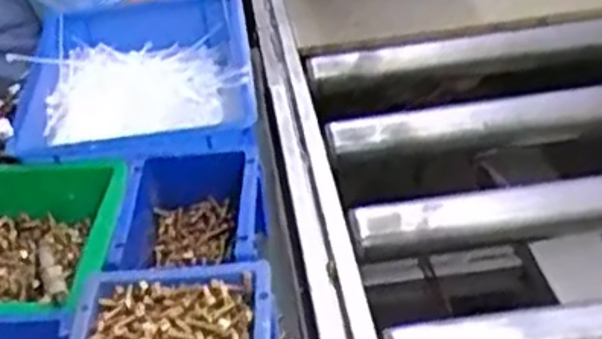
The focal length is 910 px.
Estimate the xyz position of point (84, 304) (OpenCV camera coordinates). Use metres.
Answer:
(-0.132, 0.083, 0.549)

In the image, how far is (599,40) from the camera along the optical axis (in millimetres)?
1076

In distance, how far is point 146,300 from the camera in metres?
0.56

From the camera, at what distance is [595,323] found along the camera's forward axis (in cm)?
68.7

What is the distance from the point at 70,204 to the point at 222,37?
28.5cm

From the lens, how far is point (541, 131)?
941 mm

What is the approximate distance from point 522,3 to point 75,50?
1.799 ft

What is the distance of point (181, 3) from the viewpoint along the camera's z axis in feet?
3.18

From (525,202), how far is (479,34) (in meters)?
0.30

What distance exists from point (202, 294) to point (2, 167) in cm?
25.1

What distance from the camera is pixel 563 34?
1062 millimetres

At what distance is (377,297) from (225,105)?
376 millimetres

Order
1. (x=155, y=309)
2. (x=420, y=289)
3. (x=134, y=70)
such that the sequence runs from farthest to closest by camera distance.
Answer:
(x=420, y=289)
(x=134, y=70)
(x=155, y=309)

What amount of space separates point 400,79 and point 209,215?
1.381ft

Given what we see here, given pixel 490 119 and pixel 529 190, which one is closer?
pixel 529 190

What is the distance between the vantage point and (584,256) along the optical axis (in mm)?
1079

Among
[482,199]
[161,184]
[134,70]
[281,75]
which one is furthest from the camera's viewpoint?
[281,75]

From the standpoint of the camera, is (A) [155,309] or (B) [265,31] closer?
(A) [155,309]

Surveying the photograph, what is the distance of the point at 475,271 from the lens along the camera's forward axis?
111.8 cm

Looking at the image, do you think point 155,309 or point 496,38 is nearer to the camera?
point 155,309

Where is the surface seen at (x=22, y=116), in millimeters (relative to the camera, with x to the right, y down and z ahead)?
(-247, -47, 788)

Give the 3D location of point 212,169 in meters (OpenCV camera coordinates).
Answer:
(-0.071, 0.000, 0.721)

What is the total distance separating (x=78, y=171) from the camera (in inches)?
27.87
